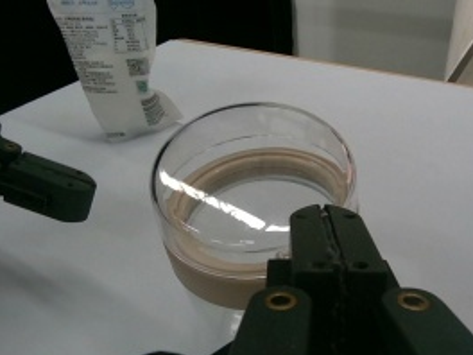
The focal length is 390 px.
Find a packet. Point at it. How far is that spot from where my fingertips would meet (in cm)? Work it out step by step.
Where the fingertips would meet: at (319, 245), depth ≈ 11.2 cm
Packet: at (106, 27), depth ≈ 33.1 cm
Ahead = object depth - fingertip depth = 33.1 - 11.2 = 21.9 cm
Right of the fingertips ≈ -16.5 cm
Down from the fingertips ≈ -17.0 cm
Distance = sqrt(ahead^2 + right^2 + down^2) = sqrt(21.9^2 + (-16.5)^2 + (-17.0)^2) = 32.3 cm
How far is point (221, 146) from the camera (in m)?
0.173
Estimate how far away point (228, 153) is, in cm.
17.4
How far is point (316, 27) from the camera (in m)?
1.780
